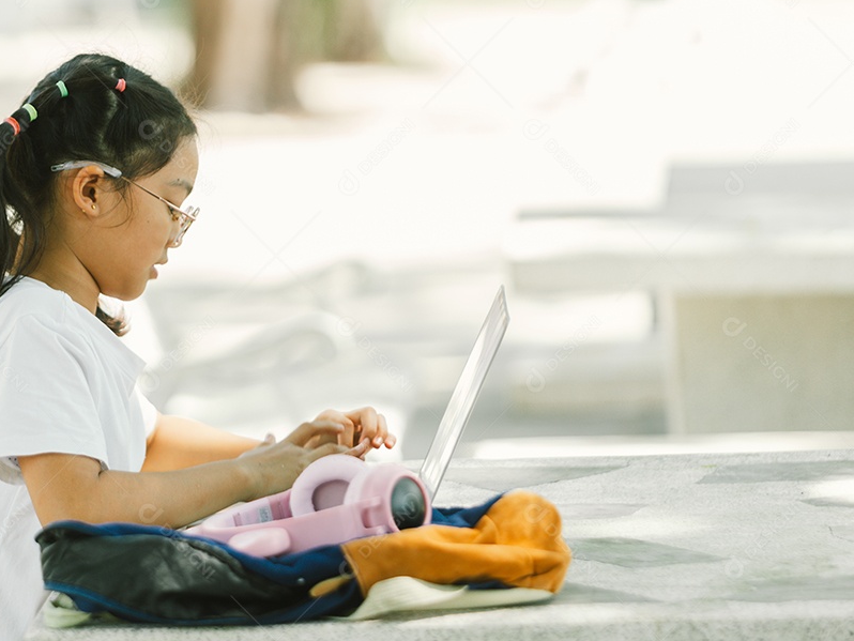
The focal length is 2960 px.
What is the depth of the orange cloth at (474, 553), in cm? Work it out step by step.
Endpoints: (341, 548), (567, 544)
True size: about 21.1 cm
Size in pixels = sqrt((567 - 341)^2 + (548 - 544)^2) = 226 px
Distance = focal length * true size / size in pixels = 2960 * 21.1 / 226 = 276.4 cm
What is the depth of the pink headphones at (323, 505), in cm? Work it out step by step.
Endpoints: (185, 532), (422, 480)
True size: about 23.6 cm
Size in pixels = sqrt((422 - 185)^2 + (532 - 480)^2) = 243 px
Distance = focal length * true size / size in pixels = 2960 * 23.6 / 243 = 287.5 cm
